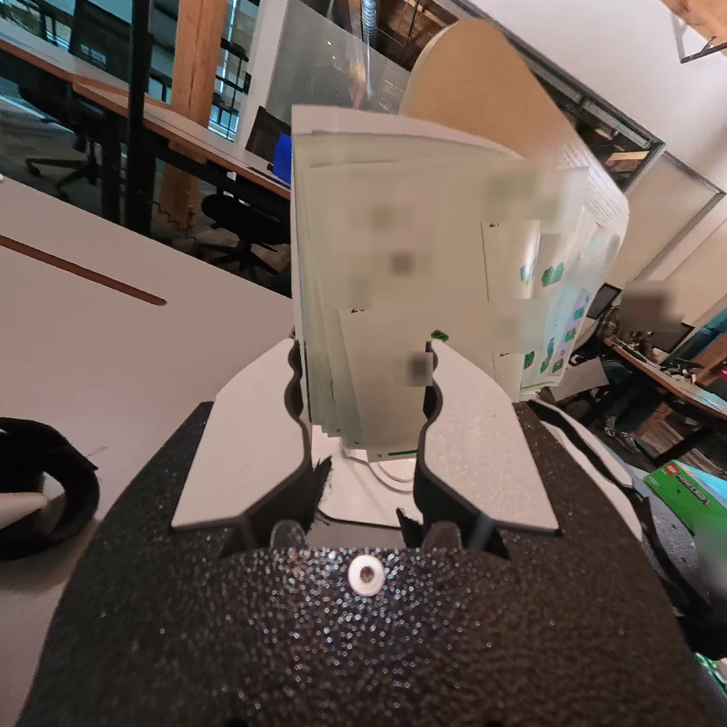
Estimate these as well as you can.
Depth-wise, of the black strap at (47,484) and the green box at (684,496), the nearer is the black strap.
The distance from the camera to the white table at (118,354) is 294 millimeters.
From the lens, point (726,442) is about 3927 millimeters away.
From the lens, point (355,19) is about 2824 millimeters away.
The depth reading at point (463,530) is 67 millimeters.
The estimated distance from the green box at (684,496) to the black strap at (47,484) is 1003 millimeters.
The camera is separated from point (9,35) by 1324 millimeters.
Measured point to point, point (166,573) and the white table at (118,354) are 318 millimeters apart.
